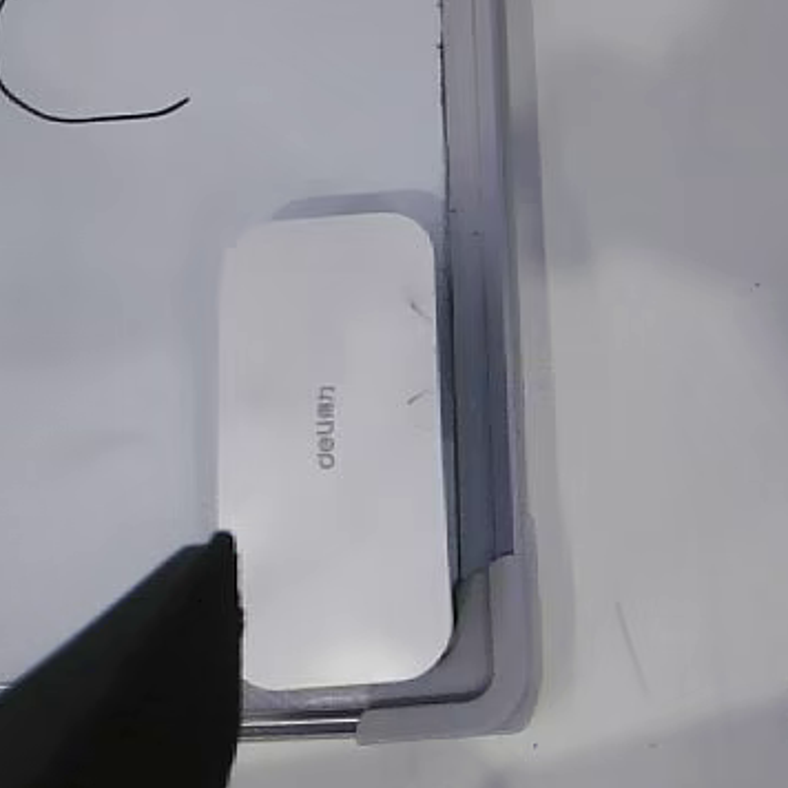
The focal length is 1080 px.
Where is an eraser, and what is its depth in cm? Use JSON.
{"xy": [337, 448], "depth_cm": 29.5}
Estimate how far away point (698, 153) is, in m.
0.353
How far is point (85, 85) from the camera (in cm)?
36.2
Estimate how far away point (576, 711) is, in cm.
31.7
